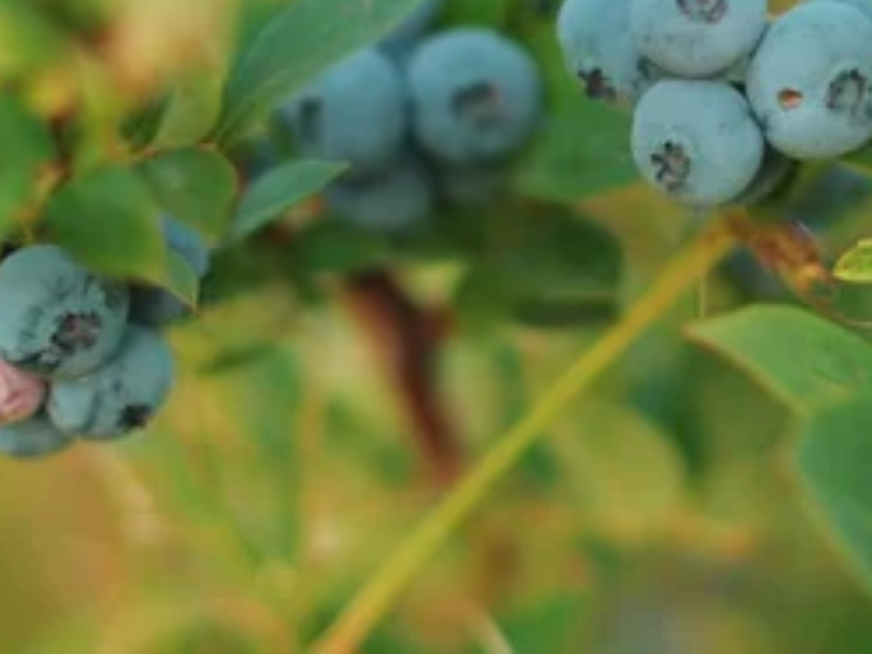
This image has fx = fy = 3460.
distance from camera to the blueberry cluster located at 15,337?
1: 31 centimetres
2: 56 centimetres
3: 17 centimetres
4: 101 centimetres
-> 1
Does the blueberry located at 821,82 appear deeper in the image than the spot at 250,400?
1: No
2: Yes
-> 1
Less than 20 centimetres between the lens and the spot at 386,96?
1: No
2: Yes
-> 1
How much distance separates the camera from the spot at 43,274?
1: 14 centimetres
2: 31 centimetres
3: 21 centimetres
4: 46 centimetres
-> 2
